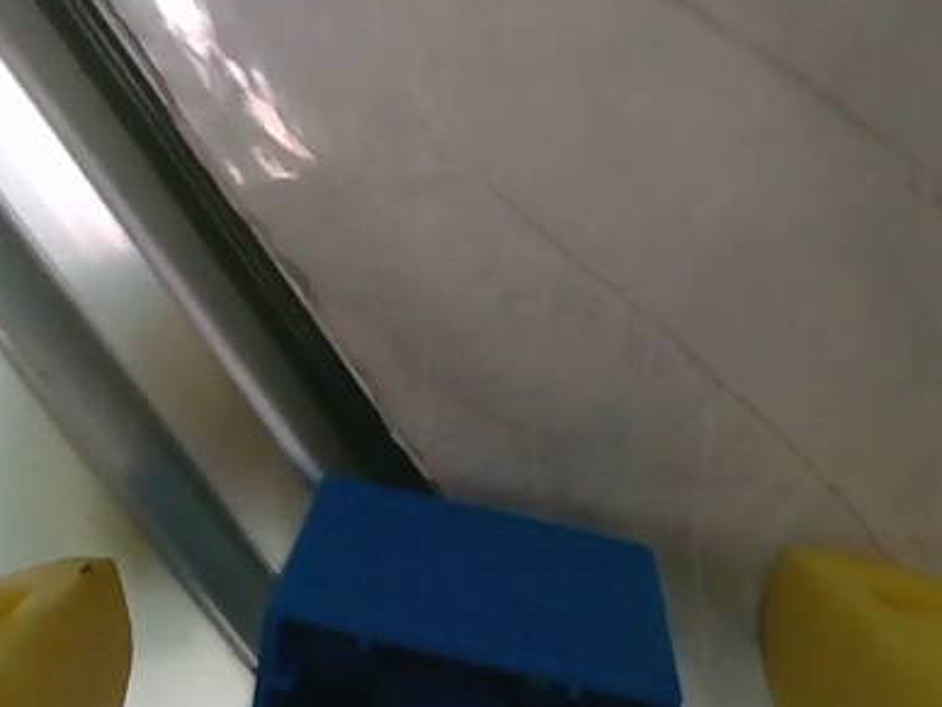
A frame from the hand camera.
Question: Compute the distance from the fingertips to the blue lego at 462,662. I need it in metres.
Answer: 0.019 m away.

